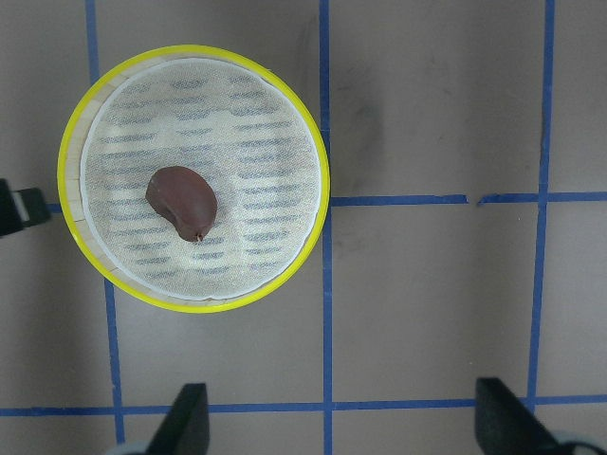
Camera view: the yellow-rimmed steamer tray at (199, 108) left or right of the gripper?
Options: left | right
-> left
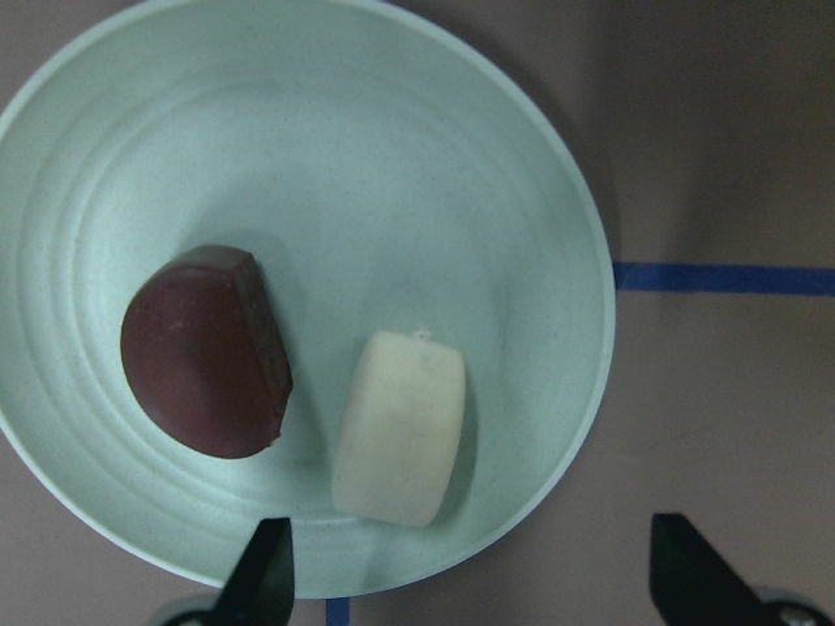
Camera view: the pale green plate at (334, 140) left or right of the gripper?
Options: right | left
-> left
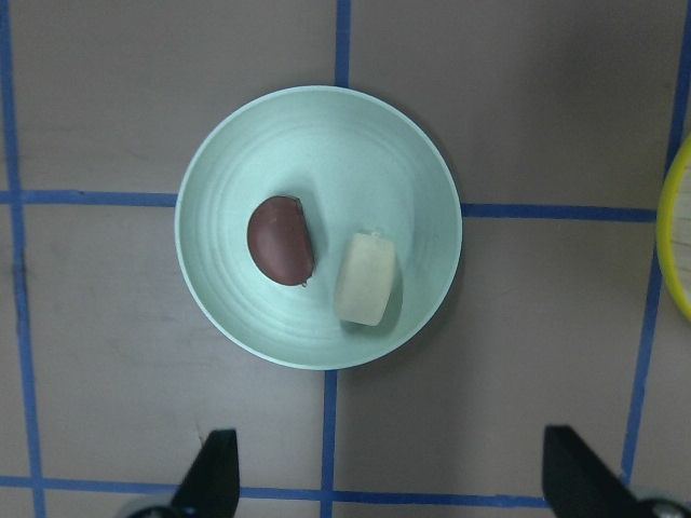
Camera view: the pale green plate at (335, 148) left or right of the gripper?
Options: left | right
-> left
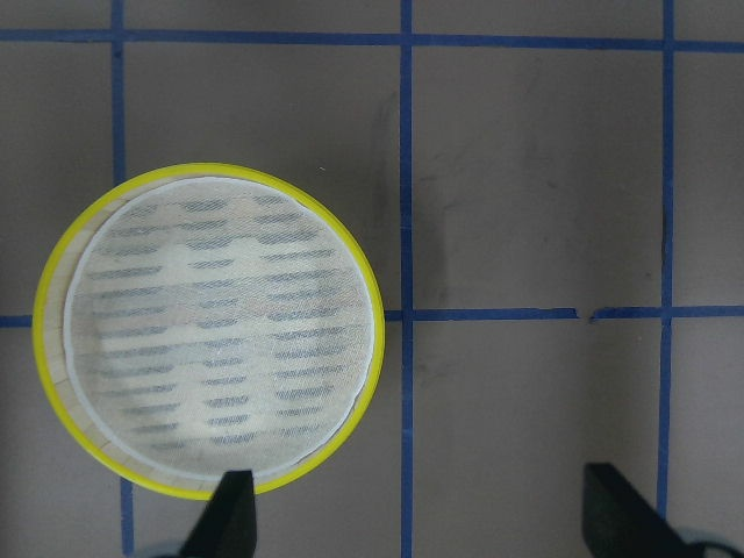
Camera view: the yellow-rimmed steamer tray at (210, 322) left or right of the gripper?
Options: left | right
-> left
